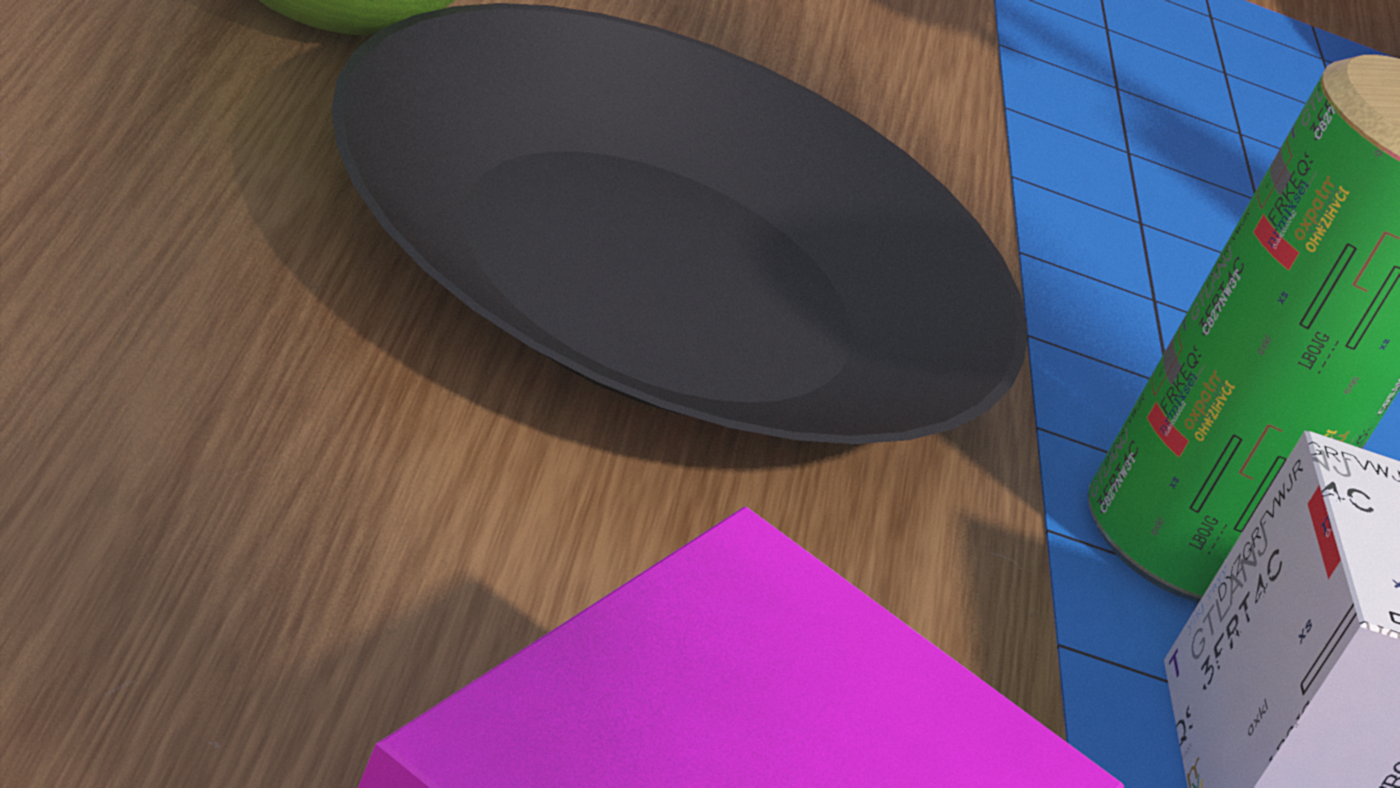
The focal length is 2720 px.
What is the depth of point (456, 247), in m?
0.671
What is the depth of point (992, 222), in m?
0.803
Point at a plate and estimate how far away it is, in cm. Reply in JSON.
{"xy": [679, 223], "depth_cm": 72.6}
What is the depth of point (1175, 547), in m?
0.664
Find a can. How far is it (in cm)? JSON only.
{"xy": [1270, 340], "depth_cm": 63.3}
